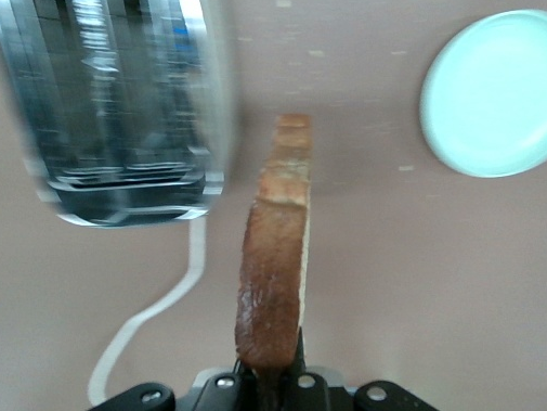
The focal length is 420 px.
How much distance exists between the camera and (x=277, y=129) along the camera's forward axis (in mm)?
161

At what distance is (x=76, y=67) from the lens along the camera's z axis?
12.64 inches

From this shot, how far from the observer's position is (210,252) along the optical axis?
23.44 inches

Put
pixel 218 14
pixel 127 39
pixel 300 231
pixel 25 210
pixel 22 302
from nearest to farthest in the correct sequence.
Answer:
1. pixel 300 231
2. pixel 127 39
3. pixel 218 14
4. pixel 25 210
5. pixel 22 302

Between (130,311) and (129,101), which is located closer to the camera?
(129,101)

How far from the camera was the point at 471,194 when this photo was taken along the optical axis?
55.4 centimetres

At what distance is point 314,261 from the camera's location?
0.60m

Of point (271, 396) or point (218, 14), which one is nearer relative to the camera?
point (271, 396)

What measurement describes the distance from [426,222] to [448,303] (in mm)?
148

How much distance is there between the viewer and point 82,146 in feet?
1.13

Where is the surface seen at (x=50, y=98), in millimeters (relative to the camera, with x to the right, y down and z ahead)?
(-171, -83, 329)

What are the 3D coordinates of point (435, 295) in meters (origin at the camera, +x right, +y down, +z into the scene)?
(0.246, 0.136, 0.624)

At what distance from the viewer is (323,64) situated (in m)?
0.49

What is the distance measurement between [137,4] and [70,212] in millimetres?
180

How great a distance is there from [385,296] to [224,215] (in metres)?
0.27

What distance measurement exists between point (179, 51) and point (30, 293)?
0.48 m

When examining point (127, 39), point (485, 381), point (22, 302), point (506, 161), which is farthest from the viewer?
point (485, 381)

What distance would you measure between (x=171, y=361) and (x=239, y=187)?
0.32m

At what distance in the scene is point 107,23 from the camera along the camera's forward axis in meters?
0.31

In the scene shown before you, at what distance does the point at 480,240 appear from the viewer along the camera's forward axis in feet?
1.92

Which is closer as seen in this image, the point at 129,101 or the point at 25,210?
the point at 129,101

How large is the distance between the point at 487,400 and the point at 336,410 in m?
0.76

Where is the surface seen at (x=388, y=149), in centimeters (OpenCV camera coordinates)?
(14.8, -7.2, 52.9)
